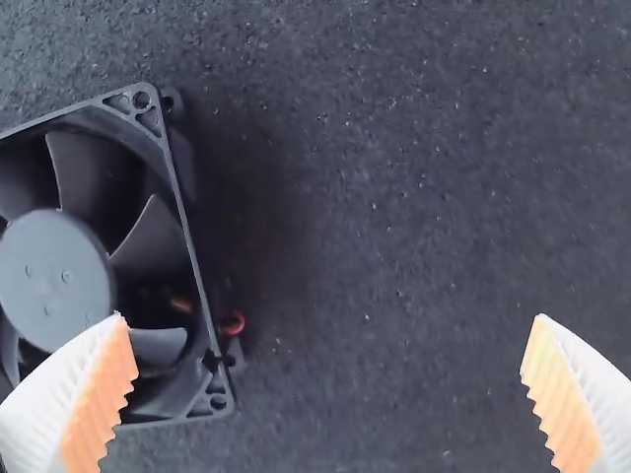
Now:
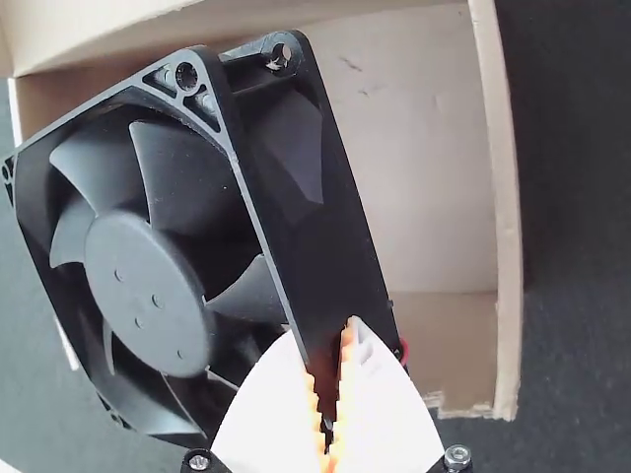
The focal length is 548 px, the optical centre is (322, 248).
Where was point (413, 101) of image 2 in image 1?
out of view
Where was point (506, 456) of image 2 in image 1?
out of view
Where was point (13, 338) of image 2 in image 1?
out of view
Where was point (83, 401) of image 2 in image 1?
out of view
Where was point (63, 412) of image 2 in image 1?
out of view
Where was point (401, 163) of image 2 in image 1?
out of view
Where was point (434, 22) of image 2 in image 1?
out of view
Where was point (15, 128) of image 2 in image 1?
out of view
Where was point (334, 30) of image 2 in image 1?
out of view
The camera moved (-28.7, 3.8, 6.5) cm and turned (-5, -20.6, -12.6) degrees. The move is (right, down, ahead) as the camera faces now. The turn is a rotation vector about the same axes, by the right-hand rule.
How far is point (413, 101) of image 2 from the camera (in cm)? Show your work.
Same point in image 1: out of view, so can't triangulate
Depth by eye ~ 21.1 cm
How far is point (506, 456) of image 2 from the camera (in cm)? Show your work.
Same point in image 1: out of view, so can't triangulate
Depth by eye ~ 24.6 cm
